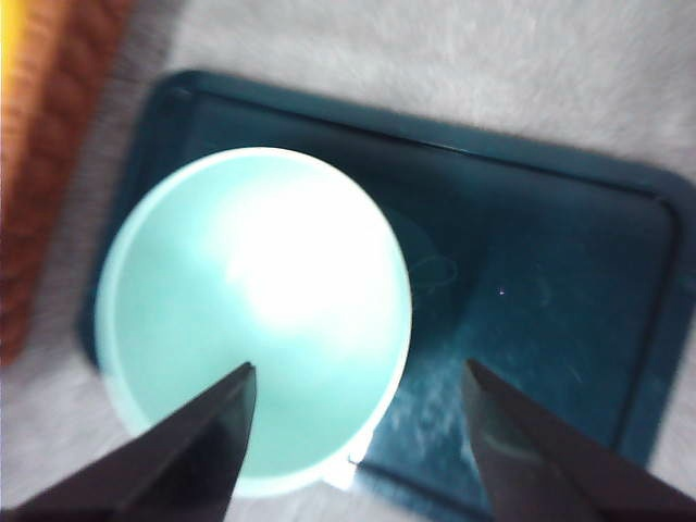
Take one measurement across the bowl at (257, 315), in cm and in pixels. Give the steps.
Real size ≈ 12.1 cm
Edge pixels: (113, 244), (396, 389)
Apparent size = √((396 − 113)² + (389 − 244)²) = 318 px
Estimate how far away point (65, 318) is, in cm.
27.0
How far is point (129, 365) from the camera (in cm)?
19.1
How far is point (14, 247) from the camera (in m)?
0.24
